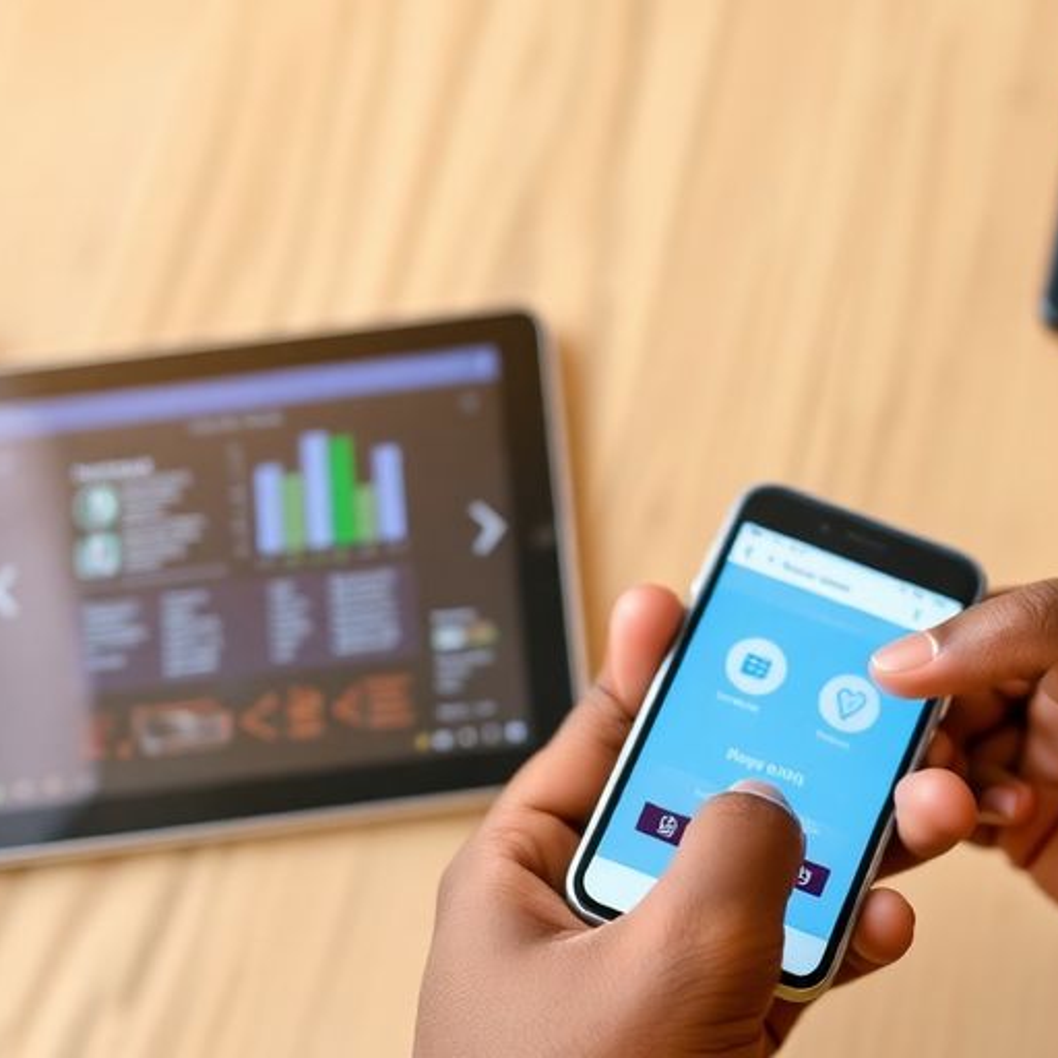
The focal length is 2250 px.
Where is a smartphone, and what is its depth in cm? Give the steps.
Location: (782, 713)
Edge pixels: (604, 920), (862, 519)
Apparent size = √((862 - 604)² + (920 - 519)²) = 477 px
Real size ≈ 14.2 cm
Depth = focal length × real size / apparent size = 2250 × 14.2 / 477 = 67.0 cm
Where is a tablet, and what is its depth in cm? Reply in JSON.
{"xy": [257, 589], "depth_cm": 73.5}
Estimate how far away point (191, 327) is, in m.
0.78
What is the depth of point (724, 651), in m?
0.67
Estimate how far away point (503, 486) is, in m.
0.75
